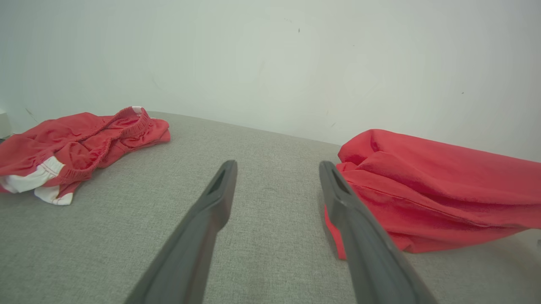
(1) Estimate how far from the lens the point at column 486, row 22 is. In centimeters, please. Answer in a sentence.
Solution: The camera sees the point at column 486, row 22 at a depth of 56.0 cm.
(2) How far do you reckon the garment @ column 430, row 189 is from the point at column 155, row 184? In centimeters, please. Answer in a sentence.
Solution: In the real scene, the garment @ column 430, row 189 and the point at column 155, row 184 are separated by 36.6 cm, point to point.
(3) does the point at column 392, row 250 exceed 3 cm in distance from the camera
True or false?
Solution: True.
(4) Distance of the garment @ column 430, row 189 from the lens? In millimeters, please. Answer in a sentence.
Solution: In camera coordinates, the garment @ column 430, row 189 has a depth of 266 mm.
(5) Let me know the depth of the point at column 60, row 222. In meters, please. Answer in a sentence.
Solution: The distance from the camera to the point at column 60, row 222 is 0.205 m.
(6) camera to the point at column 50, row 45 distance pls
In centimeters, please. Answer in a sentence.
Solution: In this image, the depth of the point at column 50, row 45 is roughly 58.5 cm.
